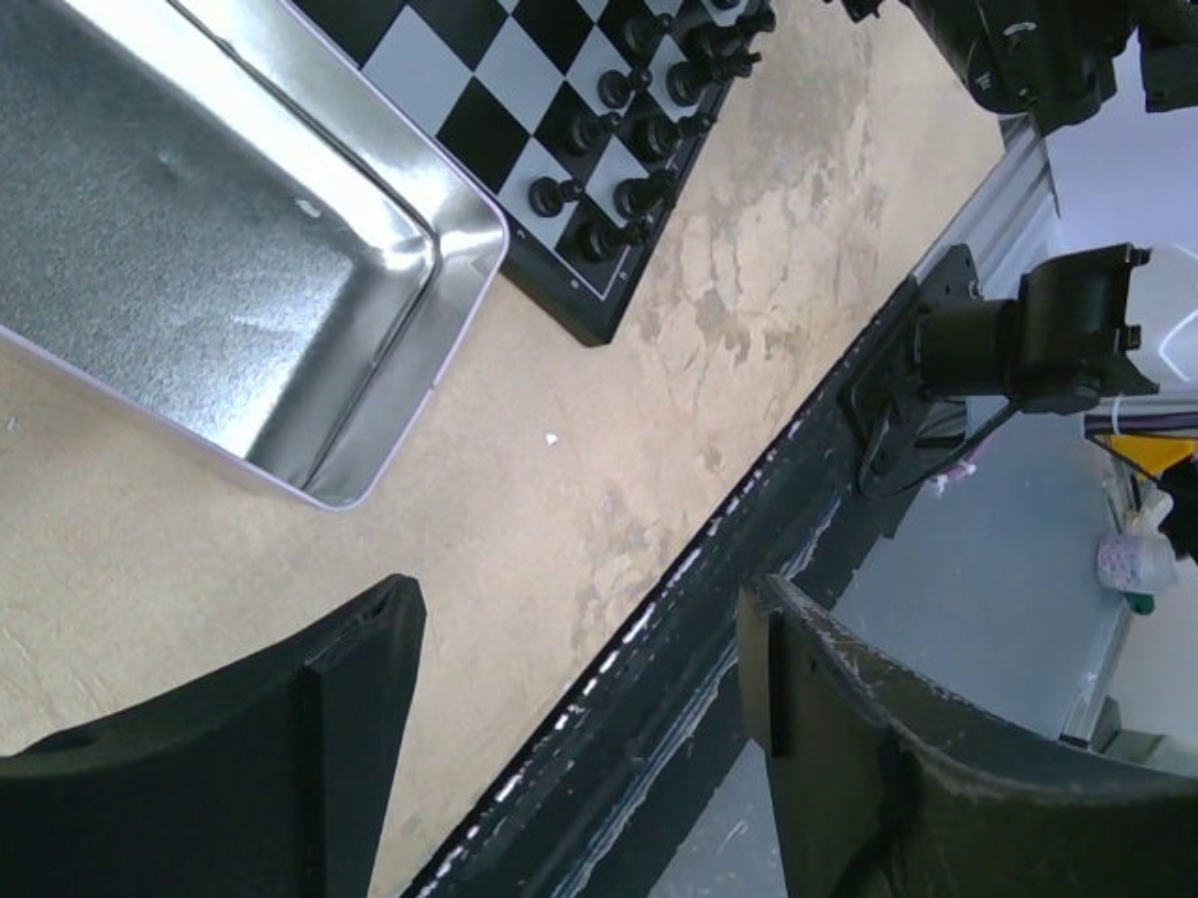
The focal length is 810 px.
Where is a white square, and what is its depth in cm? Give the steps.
Pixel: (518, 74)
Edges: (492, 47), (549, 104)
Size in pixels = sqrt((549 - 492)**2 + (104 - 47)**2) = 81 px
Real size ~ 2.9 cm
Distance from the camera = focal length * real size / size in pixels = 810 * 2.9 / 81 = 29.0 cm
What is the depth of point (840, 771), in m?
0.09
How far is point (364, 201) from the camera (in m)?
0.28
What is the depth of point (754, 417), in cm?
44.8
